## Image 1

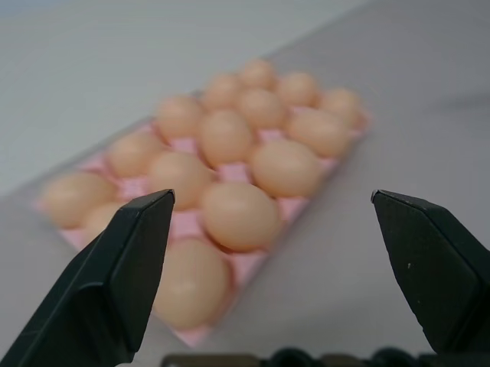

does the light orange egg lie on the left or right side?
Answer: left
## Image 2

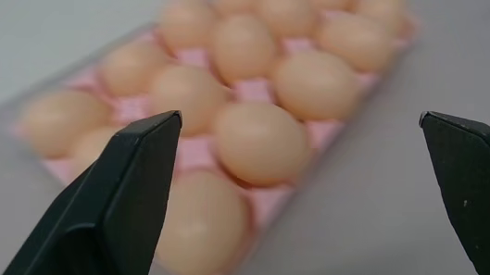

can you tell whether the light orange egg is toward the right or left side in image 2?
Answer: left
